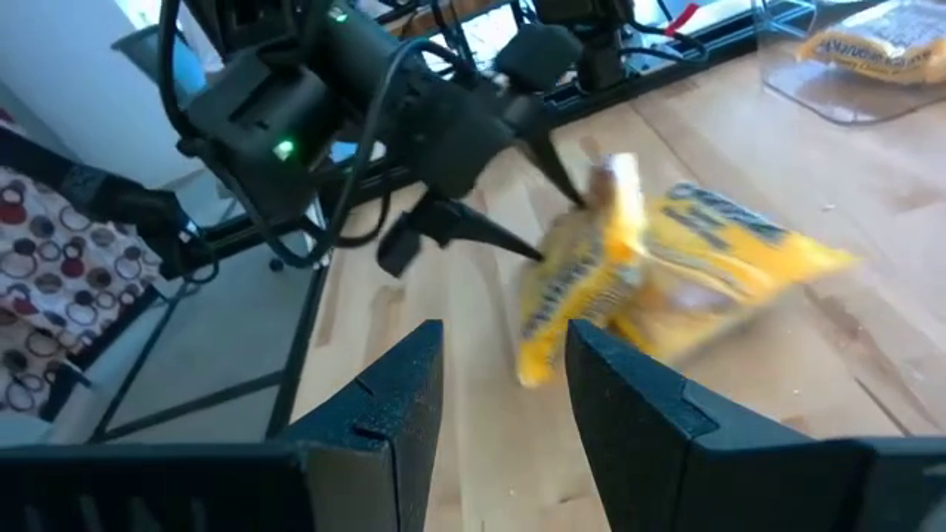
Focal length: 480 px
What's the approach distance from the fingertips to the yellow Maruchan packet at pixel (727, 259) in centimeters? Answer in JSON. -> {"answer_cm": 16.5}
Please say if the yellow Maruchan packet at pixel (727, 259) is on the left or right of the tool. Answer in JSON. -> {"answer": "right"}
